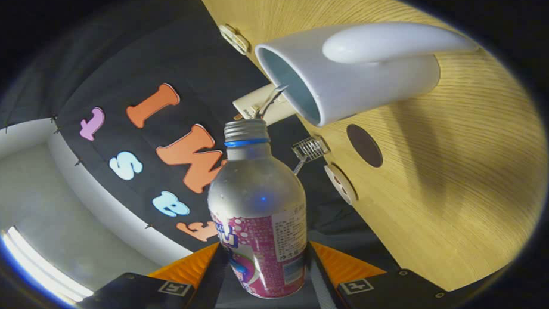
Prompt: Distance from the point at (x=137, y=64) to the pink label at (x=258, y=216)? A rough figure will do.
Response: 970mm

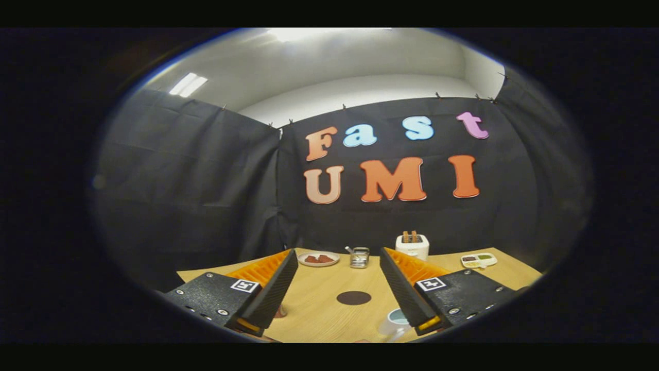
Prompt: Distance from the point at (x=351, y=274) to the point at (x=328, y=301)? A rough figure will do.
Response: 238mm

